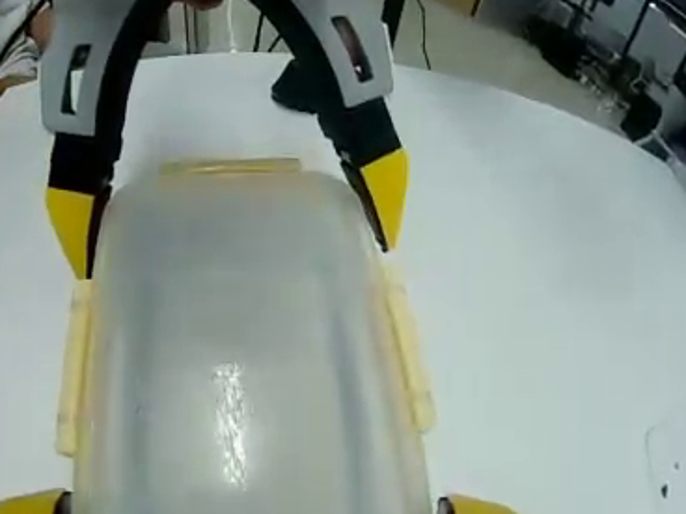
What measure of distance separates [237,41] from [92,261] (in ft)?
6.991

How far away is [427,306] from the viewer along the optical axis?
23.7cm

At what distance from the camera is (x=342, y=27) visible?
126mm

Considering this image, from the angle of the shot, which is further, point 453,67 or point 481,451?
point 453,67

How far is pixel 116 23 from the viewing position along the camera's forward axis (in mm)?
100

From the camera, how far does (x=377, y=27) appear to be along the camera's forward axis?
12.7cm

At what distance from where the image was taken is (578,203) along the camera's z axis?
1.210ft

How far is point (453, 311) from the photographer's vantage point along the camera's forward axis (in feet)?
0.787

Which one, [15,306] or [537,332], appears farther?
[537,332]

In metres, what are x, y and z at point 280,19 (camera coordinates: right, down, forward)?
(-0.017, -0.088, 0.125)

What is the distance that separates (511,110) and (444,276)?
330 mm

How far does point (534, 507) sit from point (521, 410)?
0.197ft

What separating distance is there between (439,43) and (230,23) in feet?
4.794

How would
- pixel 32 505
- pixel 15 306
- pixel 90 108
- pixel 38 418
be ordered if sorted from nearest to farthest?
1. pixel 32 505
2. pixel 90 108
3. pixel 38 418
4. pixel 15 306

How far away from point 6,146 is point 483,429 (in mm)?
434

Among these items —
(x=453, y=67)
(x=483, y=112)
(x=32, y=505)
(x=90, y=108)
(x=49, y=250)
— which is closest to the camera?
(x=32, y=505)

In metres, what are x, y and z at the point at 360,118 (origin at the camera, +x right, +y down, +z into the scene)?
(0.008, -0.052, 0.141)

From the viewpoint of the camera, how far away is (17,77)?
469 millimetres

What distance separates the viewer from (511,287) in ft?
0.873

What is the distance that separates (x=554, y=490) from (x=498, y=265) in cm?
15.9

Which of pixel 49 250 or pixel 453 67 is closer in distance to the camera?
pixel 49 250

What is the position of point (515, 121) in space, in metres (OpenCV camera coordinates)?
(0.222, -0.170, 0.440)

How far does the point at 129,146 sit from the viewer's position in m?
0.269
